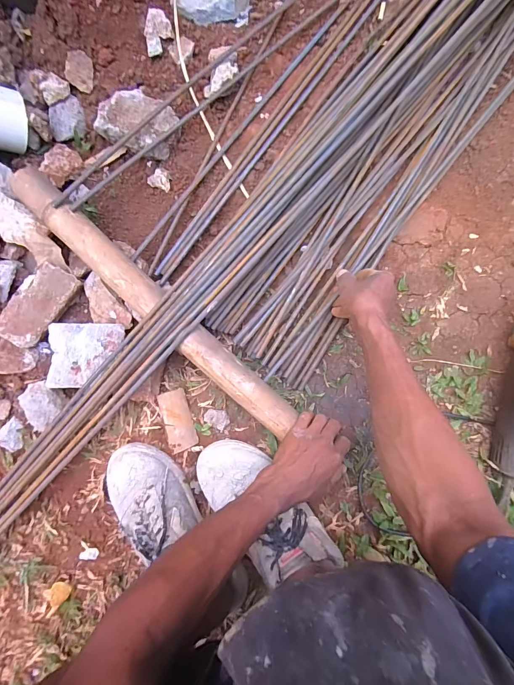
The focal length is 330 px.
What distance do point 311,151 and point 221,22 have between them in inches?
11.18

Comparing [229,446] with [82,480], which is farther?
[82,480]

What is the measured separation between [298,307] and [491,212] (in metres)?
0.342

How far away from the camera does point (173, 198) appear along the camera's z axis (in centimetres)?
54.4

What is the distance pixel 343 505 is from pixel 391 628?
0.383m

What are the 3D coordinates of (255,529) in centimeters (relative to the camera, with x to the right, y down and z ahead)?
(-0.2, 20.1, 36.0)

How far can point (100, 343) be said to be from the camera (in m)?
0.500

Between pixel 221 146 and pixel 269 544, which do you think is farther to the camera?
pixel 221 146

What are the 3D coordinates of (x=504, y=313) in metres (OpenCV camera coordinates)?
(0.387, -0.045, 0.523)

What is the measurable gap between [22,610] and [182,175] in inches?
27.96

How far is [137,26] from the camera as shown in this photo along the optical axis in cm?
53.7

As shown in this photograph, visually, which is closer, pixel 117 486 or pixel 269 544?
pixel 269 544

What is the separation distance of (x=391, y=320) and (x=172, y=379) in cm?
36.3

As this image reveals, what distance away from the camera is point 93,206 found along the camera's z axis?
0.546 meters

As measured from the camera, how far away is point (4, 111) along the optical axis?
1.555ft

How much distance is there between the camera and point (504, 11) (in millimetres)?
532

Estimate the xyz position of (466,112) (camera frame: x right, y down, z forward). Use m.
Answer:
(0.327, -0.360, 0.522)

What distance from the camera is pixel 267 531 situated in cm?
43.0

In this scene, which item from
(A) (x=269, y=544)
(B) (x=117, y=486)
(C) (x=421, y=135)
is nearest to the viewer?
(A) (x=269, y=544)

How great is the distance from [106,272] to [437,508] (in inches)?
18.74

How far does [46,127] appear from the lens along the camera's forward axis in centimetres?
52.4

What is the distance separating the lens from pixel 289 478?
0.408 meters

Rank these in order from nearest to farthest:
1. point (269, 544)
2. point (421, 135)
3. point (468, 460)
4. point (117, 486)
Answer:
point (468, 460) < point (269, 544) < point (117, 486) < point (421, 135)
